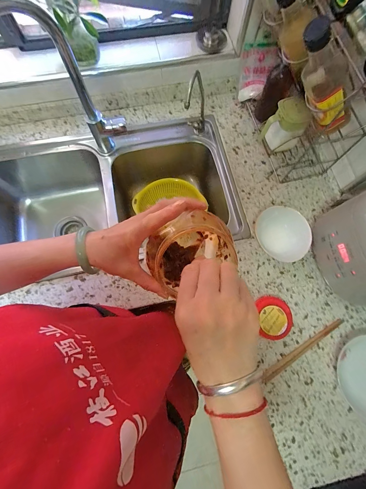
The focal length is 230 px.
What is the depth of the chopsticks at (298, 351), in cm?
52.6
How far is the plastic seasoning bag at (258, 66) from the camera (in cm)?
61.9
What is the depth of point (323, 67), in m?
0.367
